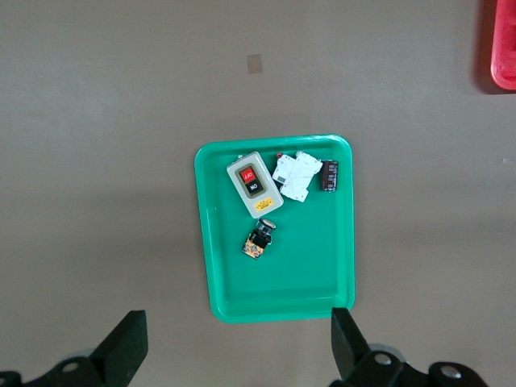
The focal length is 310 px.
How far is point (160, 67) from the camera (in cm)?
52.2
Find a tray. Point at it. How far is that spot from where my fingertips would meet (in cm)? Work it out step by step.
Where the fingertips would meet: at (240, 315), depth ≈ 16.4 cm
Tray: at (301, 277), depth ≈ 59.1 cm
Forward = object depth - fingertip depth = 59.1 - 16.4 = 42.7 cm
Right of the fingertips ≈ 8.9 cm
Down from the fingertips ≈ 9.1 cm
Total distance = √(forward² + right² + down²) = √(42.7² + 8.9² + 9.1²) = 44.6 cm
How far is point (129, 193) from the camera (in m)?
0.564
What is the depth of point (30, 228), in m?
0.579
